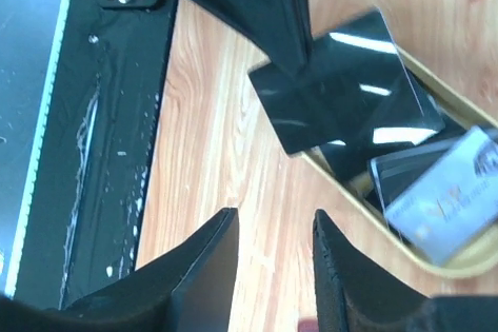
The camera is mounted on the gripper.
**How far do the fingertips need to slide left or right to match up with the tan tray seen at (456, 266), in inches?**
right by 4.8 inches

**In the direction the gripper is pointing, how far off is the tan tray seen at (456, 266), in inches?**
2.6 inches

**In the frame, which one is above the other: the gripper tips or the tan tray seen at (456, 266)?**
the gripper tips

